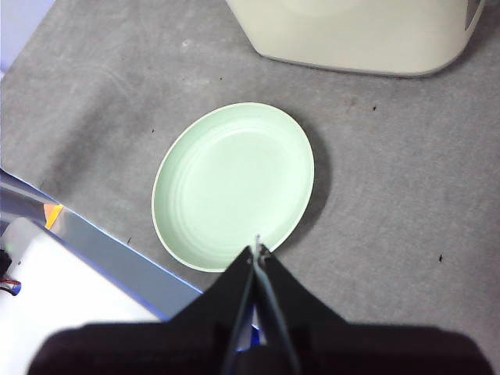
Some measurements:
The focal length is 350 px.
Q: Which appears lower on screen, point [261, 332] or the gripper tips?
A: Point [261, 332].
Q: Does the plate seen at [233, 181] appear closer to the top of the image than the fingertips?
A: Yes.
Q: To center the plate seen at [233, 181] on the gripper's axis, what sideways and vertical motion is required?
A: 1.0 in left and 2.8 in down.
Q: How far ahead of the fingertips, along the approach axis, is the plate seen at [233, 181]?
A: 10.5 in.
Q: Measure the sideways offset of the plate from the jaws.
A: 1.0 in left.
